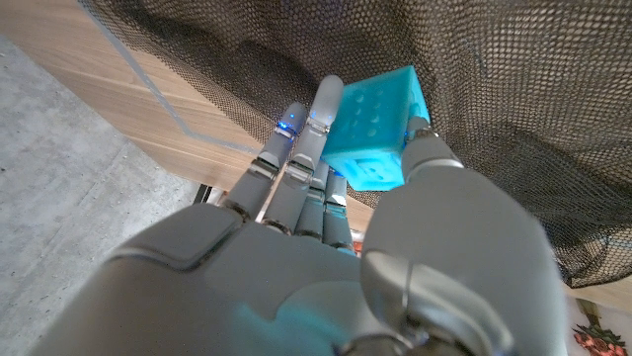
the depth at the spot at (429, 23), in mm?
149
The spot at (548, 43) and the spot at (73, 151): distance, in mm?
684
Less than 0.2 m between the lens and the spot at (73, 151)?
No
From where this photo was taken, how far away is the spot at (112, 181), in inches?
19.8
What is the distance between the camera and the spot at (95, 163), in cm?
46.3
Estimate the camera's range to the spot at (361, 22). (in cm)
16.1
